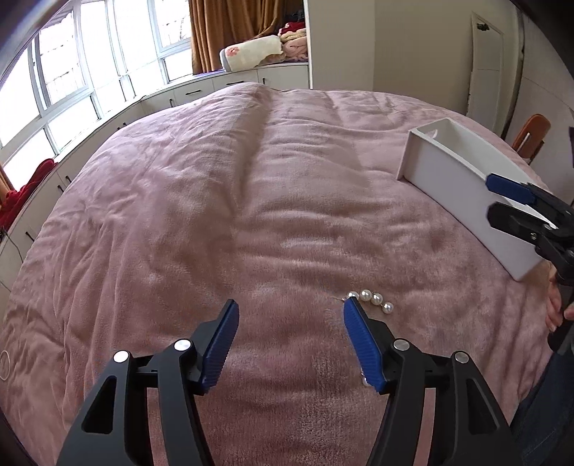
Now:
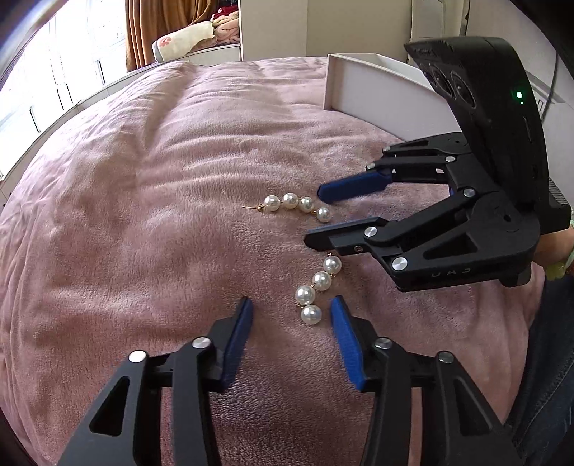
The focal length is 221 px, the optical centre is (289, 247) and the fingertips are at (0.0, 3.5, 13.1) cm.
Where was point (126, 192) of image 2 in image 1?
[225, 254]
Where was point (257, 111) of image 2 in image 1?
[341, 183]
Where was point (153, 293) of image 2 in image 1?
[259, 353]
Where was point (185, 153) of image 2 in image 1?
[281, 227]
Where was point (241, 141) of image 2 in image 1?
[330, 225]
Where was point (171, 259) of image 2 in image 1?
[276, 332]
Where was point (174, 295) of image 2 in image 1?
[277, 358]
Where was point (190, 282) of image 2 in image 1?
[290, 350]
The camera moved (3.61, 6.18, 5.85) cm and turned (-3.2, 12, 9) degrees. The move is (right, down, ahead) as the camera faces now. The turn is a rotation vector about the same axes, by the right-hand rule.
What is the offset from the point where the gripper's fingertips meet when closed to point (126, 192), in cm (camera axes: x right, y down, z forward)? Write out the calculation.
In image 1: (225, 254)
Lens distortion: too large to triangulate
Estimated depth ≈ 16.2 cm
Right of the camera ≈ -15.3 cm
Down from the camera ≈ -5.2 cm
From the fingertips = (right, down, depth) − fingertips = (-15.3, -5.2, 16.2) − (0.0, 3.5, 13.1) = (-15.3, -8.7, 3.1) cm
Would the fingertips close on that exact spot? no
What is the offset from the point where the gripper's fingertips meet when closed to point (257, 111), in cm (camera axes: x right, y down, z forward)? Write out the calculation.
In image 1: (341, 183)
Lens distortion: too large to triangulate
Estimated depth ≈ 24.6 cm
Right of the camera ≈ -4.1 cm
Down from the camera ≈ -17.8 cm
From the fingertips = (right, down, depth) − fingertips = (-4.1, -17.8, 24.6) − (0.0, 3.5, 13.1) = (-4.1, -21.3, 11.5) cm
Would the fingertips close on that exact spot? no
